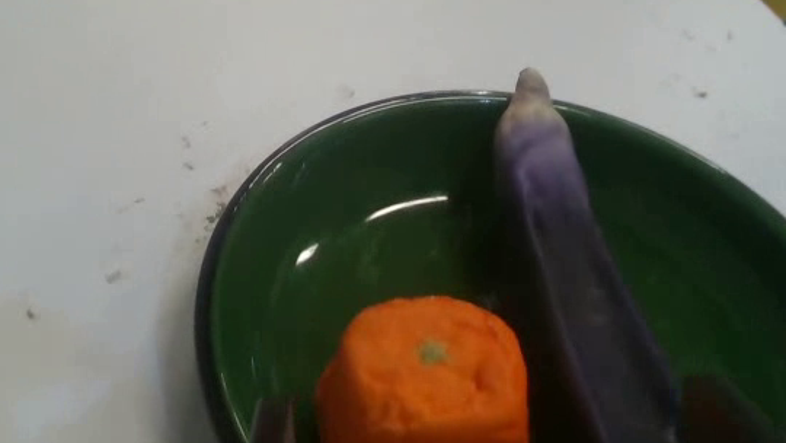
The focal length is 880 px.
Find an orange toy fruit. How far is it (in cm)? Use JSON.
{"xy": [422, 391], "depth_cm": 24.0}
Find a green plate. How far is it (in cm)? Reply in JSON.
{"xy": [373, 209], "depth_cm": 34.1}
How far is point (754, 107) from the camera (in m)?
0.43
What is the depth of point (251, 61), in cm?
40.2
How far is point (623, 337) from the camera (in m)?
0.28
